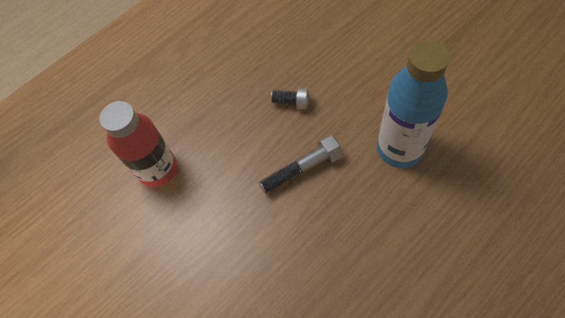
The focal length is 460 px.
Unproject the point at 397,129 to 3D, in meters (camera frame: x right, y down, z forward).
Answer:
(0.103, -0.027, 0.411)

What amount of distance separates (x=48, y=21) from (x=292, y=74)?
48.81 inches

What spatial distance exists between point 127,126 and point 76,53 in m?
0.243

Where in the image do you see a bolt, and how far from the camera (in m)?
[292,97], 0.501 m

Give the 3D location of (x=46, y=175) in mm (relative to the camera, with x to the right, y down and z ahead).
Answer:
(-258, 18, 503)

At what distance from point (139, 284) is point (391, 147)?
0.277 meters

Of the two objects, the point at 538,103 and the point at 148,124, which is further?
the point at 538,103

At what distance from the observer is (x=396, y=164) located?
46.8 cm

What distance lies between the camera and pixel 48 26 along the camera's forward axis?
1.451 m

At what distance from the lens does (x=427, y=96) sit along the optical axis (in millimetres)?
367

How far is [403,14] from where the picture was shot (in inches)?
22.13

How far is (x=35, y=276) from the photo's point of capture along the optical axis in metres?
0.454

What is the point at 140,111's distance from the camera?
0.531 metres

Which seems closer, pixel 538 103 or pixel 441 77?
pixel 441 77

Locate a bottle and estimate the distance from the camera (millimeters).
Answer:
[413,105], 375 millimeters

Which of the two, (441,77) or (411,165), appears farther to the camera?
(411,165)

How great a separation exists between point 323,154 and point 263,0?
243 mm

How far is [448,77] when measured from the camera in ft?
1.695

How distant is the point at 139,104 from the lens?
1.755ft
